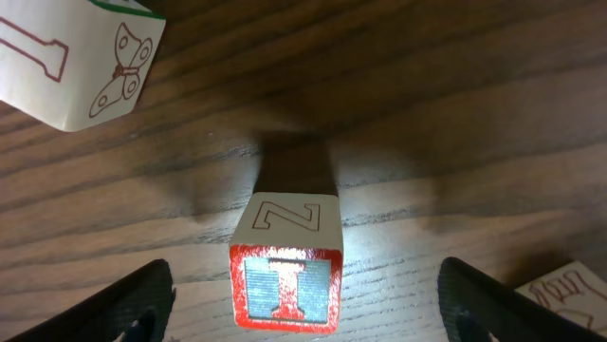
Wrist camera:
Taking depth into account, point (x=107, y=257) and point (x=95, y=20) are 0.10 meters apart.
distance from point (x=87, y=190) to the butterfly block located at (x=81, y=57) is roughly 0.07 meters
The estimated depth of point (x=87, y=190) from the camera is 0.11 meters.
Point (x=411, y=105) sits 0.09 meters from the camera.
Out of point (x=341, y=179) and the butterfly block located at (x=81, y=57), closest to the camera is the butterfly block located at (x=81, y=57).
From the viewpoint of this photo, point (x=95, y=20) is 0.06 meters away.
The range from the camera to point (x=494, y=106) is 0.09 meters.
